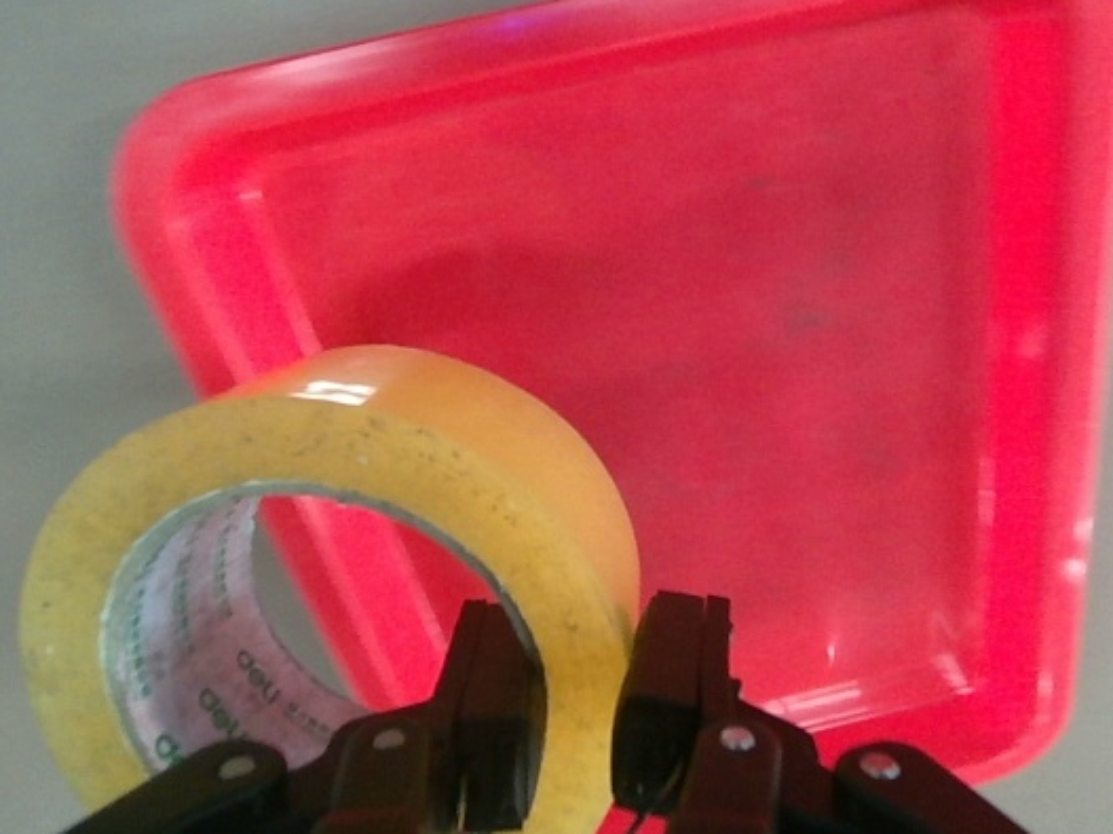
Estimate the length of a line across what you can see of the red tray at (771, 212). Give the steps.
Physical size ≈ 27.8 cm
Edge pixels: (140, 275), (1104, 350)
Size in pixels = √((1104 - 140)² + (350 - 275)²) = 967 px
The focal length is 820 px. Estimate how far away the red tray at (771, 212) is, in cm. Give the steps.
Depth = focal length × physical size / size in pixels = 820 × 27.8 / 967 = 23.6 cm
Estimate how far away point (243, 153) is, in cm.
21.4
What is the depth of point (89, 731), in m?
0.14
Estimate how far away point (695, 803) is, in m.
0.09
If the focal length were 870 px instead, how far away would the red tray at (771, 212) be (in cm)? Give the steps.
Depth = focal length × physical size / size in pixels = 870 × 27.8 / 967 = 25.0 cm
